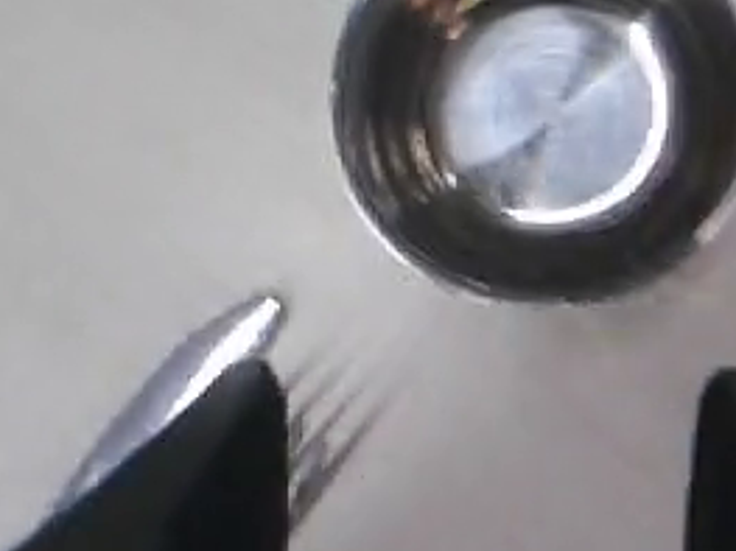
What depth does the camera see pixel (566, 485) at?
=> Pixel (566, 485) lies at roughly 28.3 cm from the camera.
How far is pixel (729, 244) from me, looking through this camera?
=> The camera sees pixel (729, 244) at a depth of 27.2 cm.
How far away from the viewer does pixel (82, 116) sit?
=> From the lens, pixel (82, 116) is about 29.1 cm away.
